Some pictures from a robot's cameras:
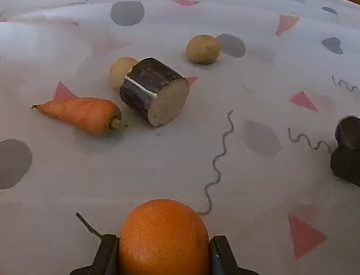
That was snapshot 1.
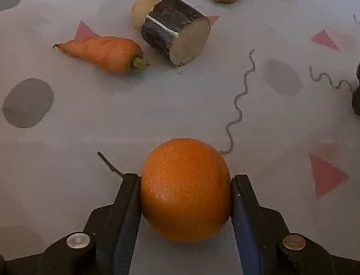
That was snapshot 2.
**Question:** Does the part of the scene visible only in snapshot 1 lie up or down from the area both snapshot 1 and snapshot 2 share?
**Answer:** up

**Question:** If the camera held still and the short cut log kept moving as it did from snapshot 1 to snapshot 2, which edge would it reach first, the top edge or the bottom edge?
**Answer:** the top edge

